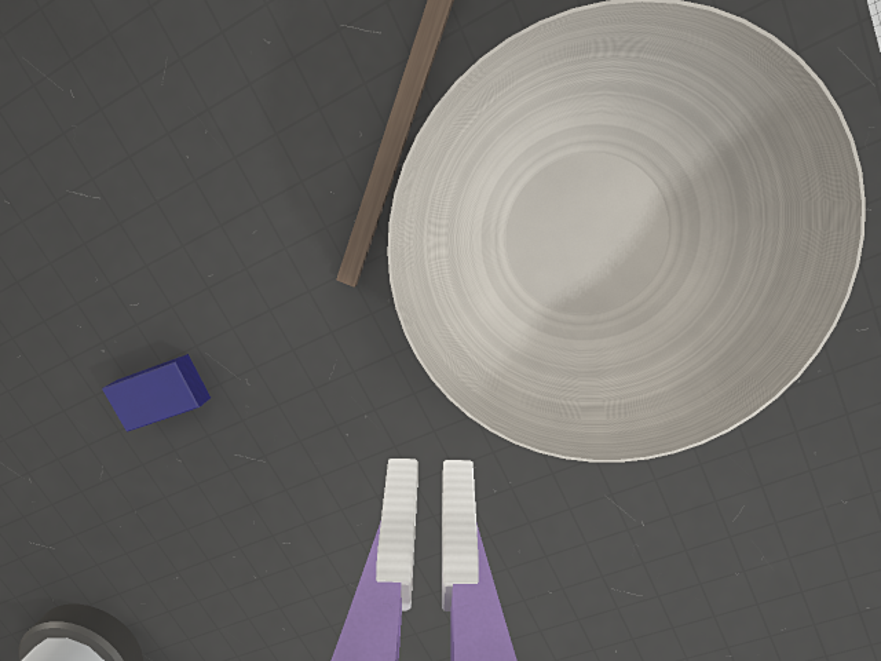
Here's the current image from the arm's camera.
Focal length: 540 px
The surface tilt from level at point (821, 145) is 83 deg.
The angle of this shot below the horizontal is 72 deg.
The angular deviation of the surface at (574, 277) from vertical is 90 deg.
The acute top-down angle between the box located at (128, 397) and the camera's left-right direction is 21 deg.
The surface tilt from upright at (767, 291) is 30 deg.
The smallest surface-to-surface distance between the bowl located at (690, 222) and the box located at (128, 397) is 165 mm.
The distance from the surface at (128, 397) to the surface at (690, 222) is 348 mm.
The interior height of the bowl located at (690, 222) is 75 mm.
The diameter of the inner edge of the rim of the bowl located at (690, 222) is 189 mm.
